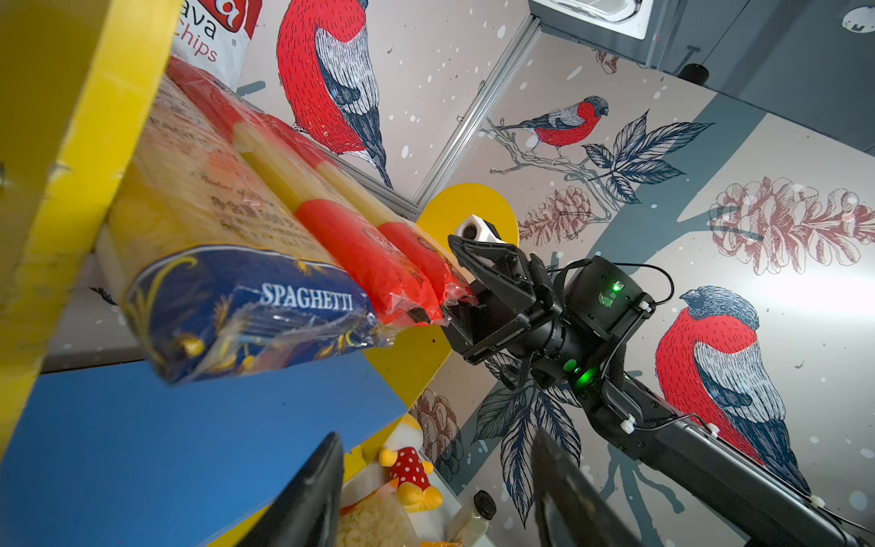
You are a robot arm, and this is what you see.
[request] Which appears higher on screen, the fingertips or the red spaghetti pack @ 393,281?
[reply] The red spaghetti pack @ 393,281.
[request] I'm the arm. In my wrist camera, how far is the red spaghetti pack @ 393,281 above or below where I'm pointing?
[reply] 1.8 centimeters up.
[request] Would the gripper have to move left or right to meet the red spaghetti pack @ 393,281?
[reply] Left.
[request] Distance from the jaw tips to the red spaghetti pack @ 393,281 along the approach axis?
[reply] 6.3 centimeters.
